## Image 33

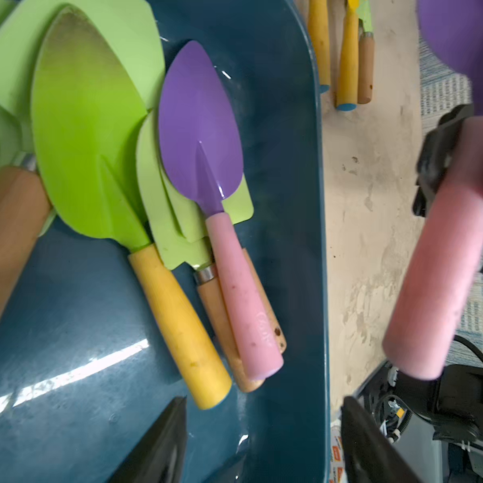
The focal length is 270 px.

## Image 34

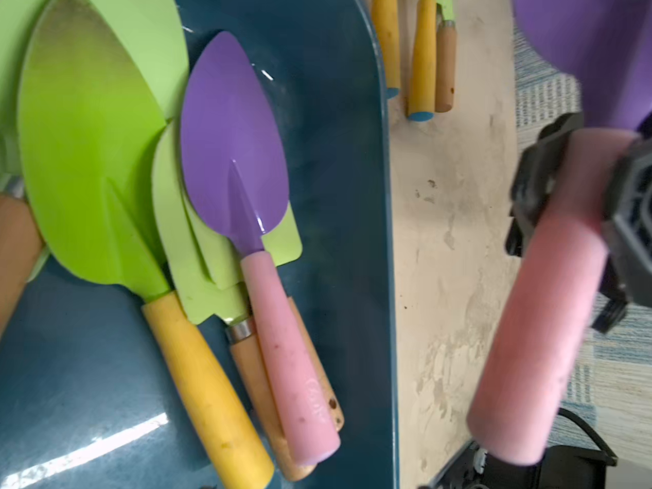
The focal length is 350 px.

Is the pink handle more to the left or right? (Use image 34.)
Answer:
right
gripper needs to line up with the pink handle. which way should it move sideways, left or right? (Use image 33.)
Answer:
right
